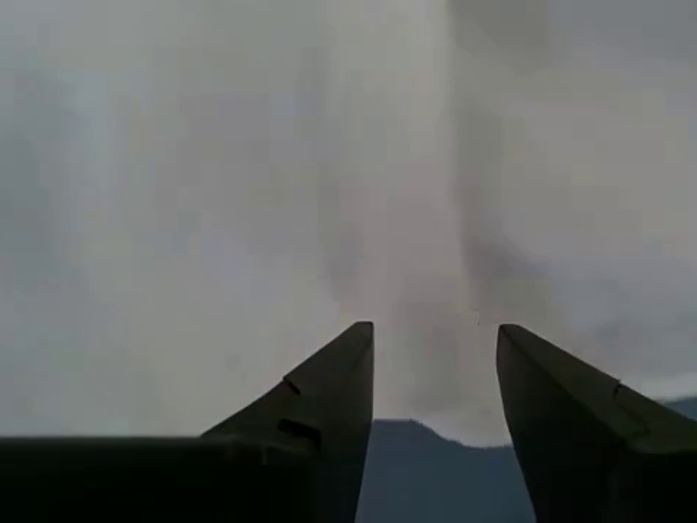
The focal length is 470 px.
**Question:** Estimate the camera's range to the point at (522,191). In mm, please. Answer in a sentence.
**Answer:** I'd say 141 mm.

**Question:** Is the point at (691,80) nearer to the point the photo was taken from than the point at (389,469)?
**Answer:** Yes

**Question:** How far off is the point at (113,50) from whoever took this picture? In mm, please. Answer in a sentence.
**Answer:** The point at (113,50) sits about 139 mm away.

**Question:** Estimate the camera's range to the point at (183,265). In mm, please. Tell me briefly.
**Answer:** Looks like 158 mm.

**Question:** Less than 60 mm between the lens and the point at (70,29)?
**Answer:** No

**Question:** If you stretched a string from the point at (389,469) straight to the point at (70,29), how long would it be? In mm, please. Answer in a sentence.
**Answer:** My estimate is 176 mm.

